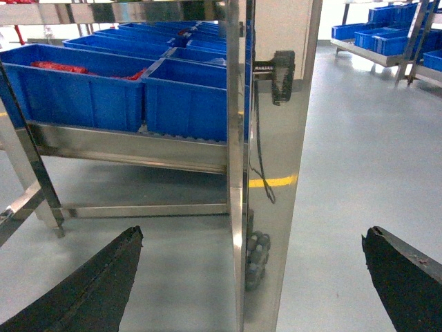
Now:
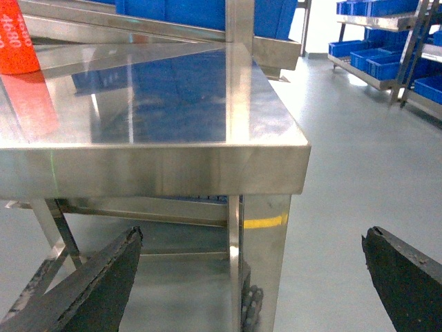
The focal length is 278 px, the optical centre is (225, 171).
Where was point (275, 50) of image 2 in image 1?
out of view
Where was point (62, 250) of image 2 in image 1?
[38, 192]
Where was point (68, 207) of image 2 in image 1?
[45, 148]
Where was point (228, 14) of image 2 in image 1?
out of view
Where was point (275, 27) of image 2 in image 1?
out of view
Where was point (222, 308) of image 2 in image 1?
[221, 261]
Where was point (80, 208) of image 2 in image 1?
[61, 150]
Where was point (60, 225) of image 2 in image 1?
[36, 163]
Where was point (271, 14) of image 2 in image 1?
out of view
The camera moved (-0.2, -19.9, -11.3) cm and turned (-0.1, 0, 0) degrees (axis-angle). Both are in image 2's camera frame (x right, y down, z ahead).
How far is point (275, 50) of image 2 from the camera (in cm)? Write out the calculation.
Same point in image 1: out of view, so can't triangulate
Depth ~ 71.9 cm
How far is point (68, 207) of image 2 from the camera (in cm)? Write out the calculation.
Same point in image 1: (45, 148)
Lens distortion: small
With the camera's turn undone = (45, 148) rotated by (0.1, 0, 0) degrees = (45, 148)
Disparity in y = 148 - 207 = -59 px
Pixels from centre = 148 - 171 = -23 px
Depth = (focal length * move down - pixels from centre * move ahead) / disparity = (278 * (-19.9) - (-23) * (-11.3)) / (-59) = (-5532.2 - 259.9) / (-59) = -5792.1 / (-59) = 98.2 cm
